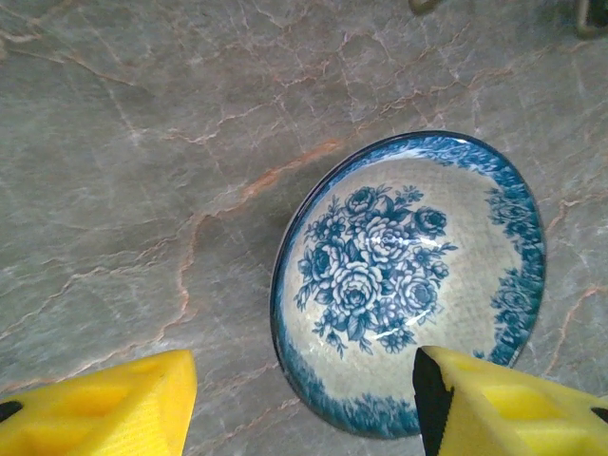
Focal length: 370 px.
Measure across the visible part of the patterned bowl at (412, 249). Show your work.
Real span ≈ 11.4 cm
Edges: (281, 367), (528, 190)
Apparent span = √((528 - 281)² + (367 - 190)²) = 304 px
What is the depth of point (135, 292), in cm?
15.8
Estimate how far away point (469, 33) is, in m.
0.191
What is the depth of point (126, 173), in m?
0.151
